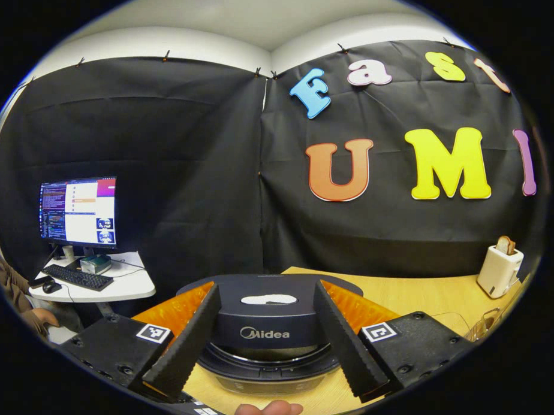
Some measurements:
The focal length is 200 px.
<question>If I'm looking through this camera, how far away is the rice cooker at [266, 330]?</question>
<answer>4.5 inches.</answer>
<question>If I'm looking through this camera, how far away is the point at [273, 264]?</question>
<answer>36.9 inches.</answer>
<question>If I'm looking through this camera, how far away is the point at [151, 221]?</question>
<answer>29.1 inches.</answer>
<question>If I'm looking through this camera, how far away is the point at [294, 108]?</question>
<answer>33.8 inches.</answer>
